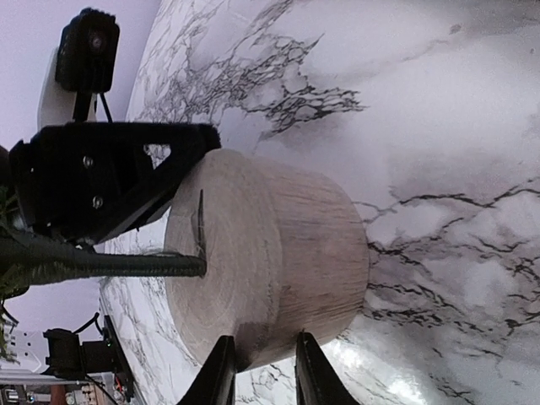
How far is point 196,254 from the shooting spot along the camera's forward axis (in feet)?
0.39

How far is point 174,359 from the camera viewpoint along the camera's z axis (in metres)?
0.25

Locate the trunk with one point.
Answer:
[110,266]

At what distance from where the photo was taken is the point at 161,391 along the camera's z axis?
0.27 m

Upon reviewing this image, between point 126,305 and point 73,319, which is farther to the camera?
point 73,319

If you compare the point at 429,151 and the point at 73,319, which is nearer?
the point at 429,151

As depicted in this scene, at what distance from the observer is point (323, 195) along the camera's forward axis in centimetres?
11.0

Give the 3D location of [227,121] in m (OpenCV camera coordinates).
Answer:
(-0.026, -0.058, 0.211)

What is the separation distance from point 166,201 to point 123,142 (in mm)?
40

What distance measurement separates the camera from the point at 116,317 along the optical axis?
45.3cm

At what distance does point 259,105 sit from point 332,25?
0.227 feet

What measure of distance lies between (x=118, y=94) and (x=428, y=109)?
622 millimetres

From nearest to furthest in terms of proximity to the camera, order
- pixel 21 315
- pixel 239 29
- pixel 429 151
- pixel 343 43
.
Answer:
pixel 429 151 < pixel 343 43 < pixel 239 29 < pixel 21 315

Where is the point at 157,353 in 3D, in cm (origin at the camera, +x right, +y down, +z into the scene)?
(-11.9, 17.2, 28.2)

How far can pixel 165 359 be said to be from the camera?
262mm

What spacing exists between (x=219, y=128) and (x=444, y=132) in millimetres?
164

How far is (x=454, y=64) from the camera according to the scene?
0.09 metres

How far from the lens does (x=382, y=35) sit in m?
0.11
